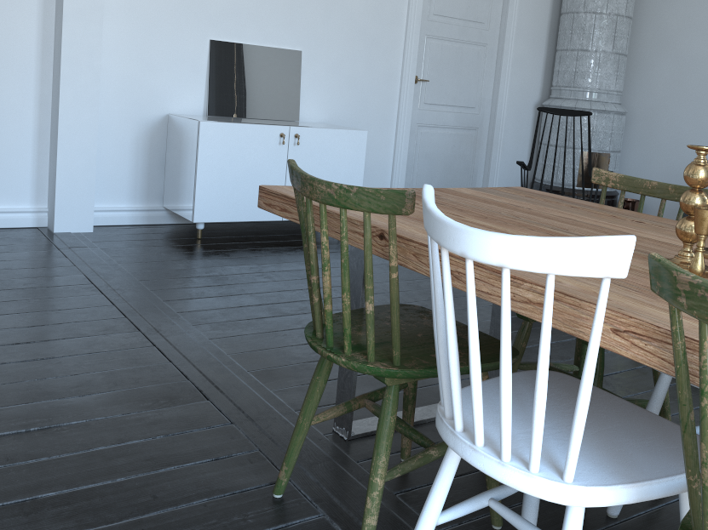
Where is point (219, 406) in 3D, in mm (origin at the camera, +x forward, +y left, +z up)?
(2372, 412, -429)

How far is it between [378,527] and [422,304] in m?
1.92

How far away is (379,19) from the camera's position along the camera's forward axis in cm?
553

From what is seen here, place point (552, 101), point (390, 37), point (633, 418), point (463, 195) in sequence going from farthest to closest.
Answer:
point (552, 101), point (390, 37), point (463, 195), point (633, 418)

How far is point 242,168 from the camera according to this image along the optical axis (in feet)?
15.1

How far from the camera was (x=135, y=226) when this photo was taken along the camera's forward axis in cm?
485

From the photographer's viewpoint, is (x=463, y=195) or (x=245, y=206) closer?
(x=463, y=195)

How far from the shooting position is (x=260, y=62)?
508 cm

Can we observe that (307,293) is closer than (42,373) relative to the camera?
No

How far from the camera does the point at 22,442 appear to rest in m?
2.06

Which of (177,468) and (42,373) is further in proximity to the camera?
(42,373)

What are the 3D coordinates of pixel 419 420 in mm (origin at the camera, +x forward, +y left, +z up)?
(2368, -203, -475)

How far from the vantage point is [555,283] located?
1.23m

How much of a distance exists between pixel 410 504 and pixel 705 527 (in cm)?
102

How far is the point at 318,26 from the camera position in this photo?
5.26m

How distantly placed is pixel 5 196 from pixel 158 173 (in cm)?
92

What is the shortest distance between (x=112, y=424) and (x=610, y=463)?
146 cm

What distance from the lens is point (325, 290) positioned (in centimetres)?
162

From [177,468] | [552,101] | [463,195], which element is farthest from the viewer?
[552,101]

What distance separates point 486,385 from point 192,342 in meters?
1.61

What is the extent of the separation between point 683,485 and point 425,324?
0.76 m

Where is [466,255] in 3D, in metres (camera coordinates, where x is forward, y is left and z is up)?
(1.15, -0.17, 0.01)

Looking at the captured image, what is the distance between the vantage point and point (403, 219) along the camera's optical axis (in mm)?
1724
